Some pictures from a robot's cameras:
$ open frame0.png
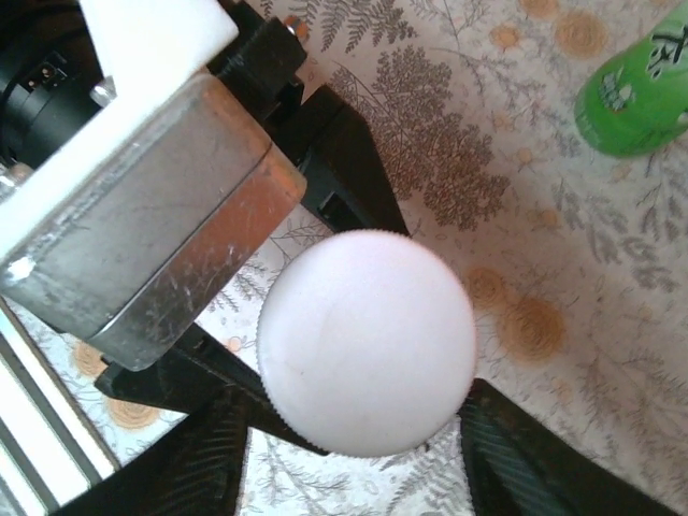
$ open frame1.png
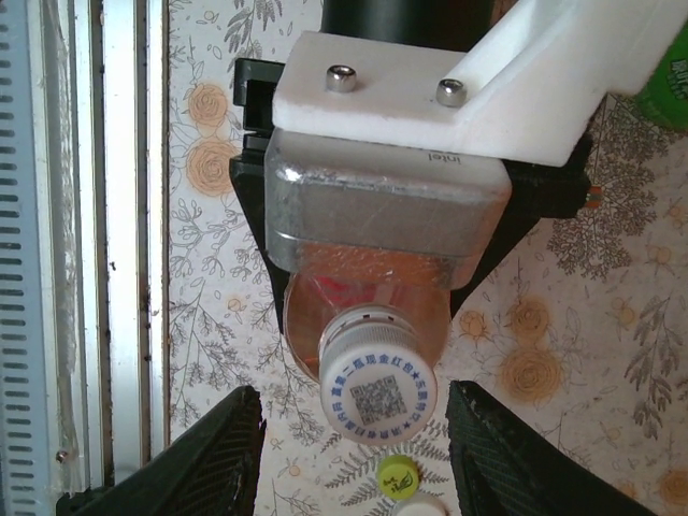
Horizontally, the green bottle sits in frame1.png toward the right.
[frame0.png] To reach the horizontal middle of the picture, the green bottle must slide left.
